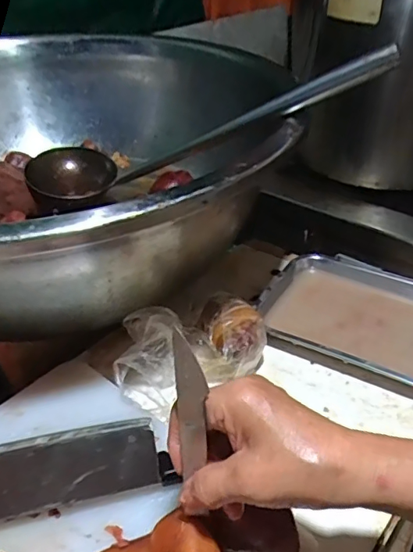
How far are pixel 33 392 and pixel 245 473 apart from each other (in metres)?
0.31

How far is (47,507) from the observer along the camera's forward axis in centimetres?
39.2

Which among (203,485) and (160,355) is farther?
(160,355)

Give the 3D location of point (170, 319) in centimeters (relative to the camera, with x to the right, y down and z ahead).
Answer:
(-3.8, 4.7, 52.8)

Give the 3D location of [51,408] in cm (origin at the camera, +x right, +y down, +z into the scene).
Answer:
(-15.3, 13.1, 48.9)

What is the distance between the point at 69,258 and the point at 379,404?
33.9 centimetres

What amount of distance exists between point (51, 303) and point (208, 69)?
53.2 cm

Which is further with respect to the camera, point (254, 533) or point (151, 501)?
point (151, 501)

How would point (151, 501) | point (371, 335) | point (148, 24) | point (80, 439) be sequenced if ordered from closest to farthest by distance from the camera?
point (151, 501)
point (80, 439)
point (371, 335)
point (148, 24)

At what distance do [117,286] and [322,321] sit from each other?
261 mm

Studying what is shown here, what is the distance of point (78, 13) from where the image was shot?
125.8cm

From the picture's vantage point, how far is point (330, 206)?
132.2 cm

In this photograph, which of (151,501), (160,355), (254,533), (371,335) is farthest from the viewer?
(371,335)

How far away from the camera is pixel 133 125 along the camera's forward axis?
2.980 ft

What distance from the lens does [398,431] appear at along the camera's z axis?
18.61 inches

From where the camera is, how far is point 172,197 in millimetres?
393

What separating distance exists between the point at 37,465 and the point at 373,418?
32.1 centimetres

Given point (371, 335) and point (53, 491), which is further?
point (371, 335)

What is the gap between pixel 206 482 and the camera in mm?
287

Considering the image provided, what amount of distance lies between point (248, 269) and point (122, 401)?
0.984 feet

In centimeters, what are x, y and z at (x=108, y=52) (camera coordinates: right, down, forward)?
(-15.8, -36.2, 81.8)

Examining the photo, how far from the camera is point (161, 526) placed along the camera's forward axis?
0.35 m

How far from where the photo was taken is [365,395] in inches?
20.09
